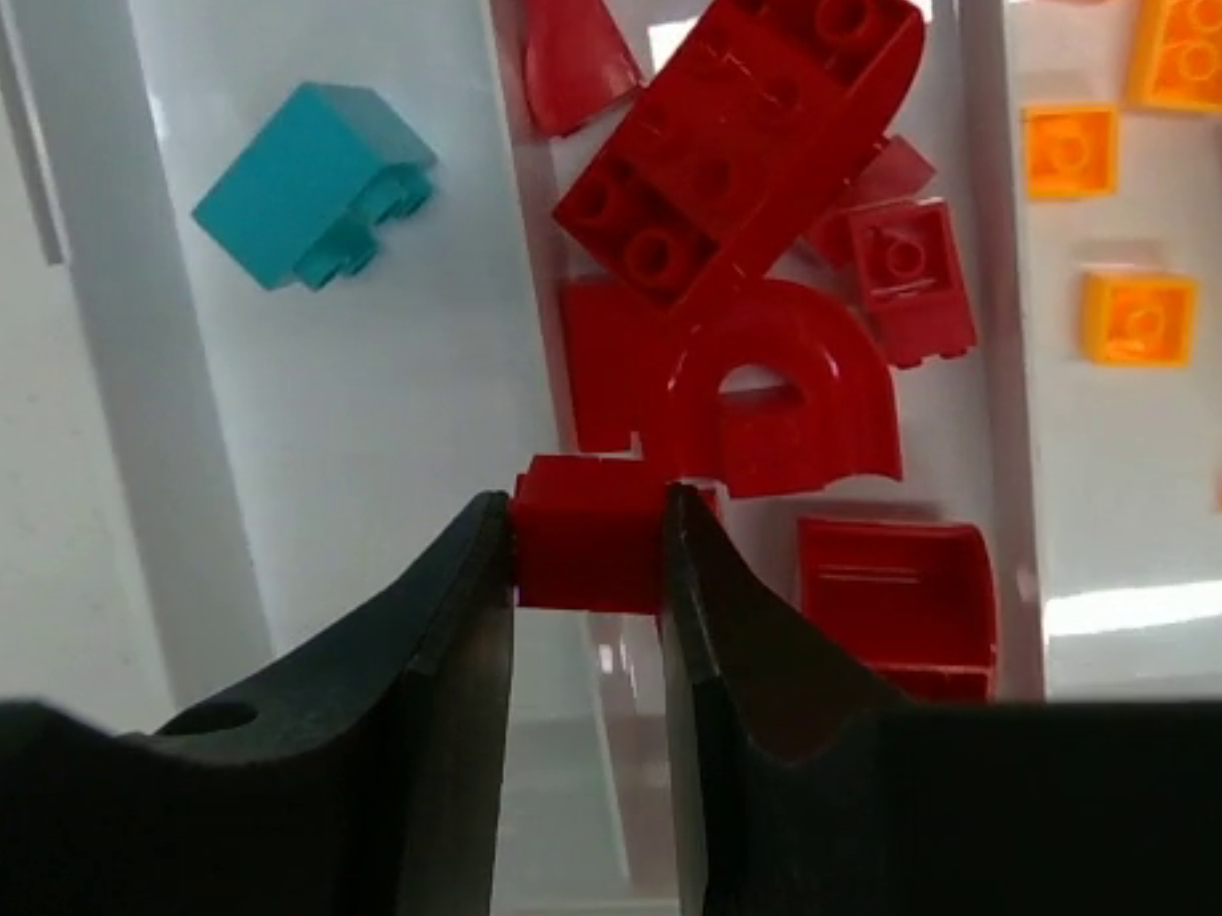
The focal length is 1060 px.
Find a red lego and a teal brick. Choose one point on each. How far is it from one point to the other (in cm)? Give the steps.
Red lego: pixel (579, 62), depth ≈ 18.1 cm
Teal brick: pixel (336, 166), depth ≈ 17.5 cm
Offset across the image ≈ 4.4 cm
Depth offset = 18.1 - 17.5 = 0.6 cm
Straight-line distance = √(offset across the image² + depth offset²) = √(4.4² + 0.6²) = 4.4 cm
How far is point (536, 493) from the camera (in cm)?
13.8
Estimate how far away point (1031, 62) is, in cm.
18.6
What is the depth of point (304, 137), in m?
0.174
